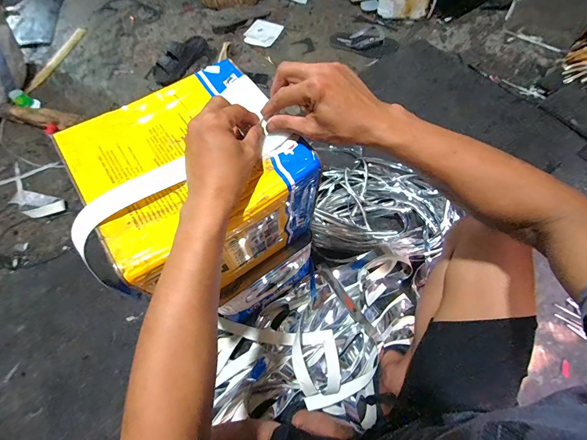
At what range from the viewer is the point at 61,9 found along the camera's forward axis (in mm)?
1321

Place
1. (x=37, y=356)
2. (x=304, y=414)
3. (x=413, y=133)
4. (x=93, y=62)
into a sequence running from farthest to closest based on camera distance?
(x=93, y=62), (x=37, y=356), (x=304, y=414), (x=413, y=133)

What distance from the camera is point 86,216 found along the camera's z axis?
31.9 centimetres

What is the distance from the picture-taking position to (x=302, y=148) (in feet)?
1.20

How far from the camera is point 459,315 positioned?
17.81 inches

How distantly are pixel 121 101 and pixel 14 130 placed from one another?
0.34 metres

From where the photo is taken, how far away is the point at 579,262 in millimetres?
273

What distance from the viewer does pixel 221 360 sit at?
26.06 inches

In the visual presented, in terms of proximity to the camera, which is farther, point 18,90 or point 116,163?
point 18,90

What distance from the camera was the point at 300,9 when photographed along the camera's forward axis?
1.24m

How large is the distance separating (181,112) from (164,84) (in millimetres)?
886

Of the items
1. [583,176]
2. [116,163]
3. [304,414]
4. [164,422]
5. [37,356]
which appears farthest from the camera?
[583,176]

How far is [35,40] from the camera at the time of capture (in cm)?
124.3

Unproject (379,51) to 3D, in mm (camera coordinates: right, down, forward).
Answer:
(314, -613, 1059)

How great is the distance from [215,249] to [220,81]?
0.26 m

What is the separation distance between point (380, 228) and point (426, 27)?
2.870ft

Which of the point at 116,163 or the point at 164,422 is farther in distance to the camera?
the point at 116,163

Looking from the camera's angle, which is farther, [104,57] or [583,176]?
[104,57]

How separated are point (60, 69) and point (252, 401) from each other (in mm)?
1382

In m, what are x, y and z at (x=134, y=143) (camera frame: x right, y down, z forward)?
(-0.206, -0.099, 0.378)

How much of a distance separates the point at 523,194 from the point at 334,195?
561mm

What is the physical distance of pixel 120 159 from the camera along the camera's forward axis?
14.28 inches

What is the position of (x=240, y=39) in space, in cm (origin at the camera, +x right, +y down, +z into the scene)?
(-21.7, -74.8, 120.3)
